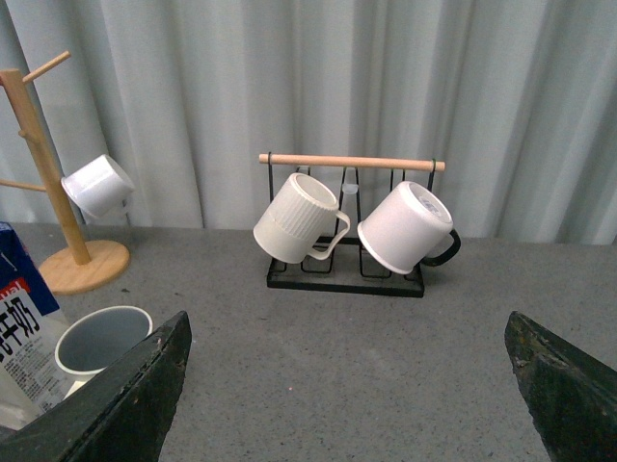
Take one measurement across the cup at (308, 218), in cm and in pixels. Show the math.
Actual size ≈ 11.3 cm
Edge pixels: (279, 259), (328, 190)
Size in the image = √((328 - 279)² + (259 - 190)²) = 85 px
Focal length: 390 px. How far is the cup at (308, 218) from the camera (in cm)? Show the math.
Distance = focal length × actual size / size in the image = 390 × 11.3 / 85 = 51.8 cm
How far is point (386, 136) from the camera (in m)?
0.64
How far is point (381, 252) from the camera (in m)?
0.48
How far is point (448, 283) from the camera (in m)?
0.57
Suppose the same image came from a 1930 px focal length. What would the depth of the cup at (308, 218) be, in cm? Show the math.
Distance = focal length × actual size / size in the image = 1930 × 11.3 / 85 = 256.6 cm
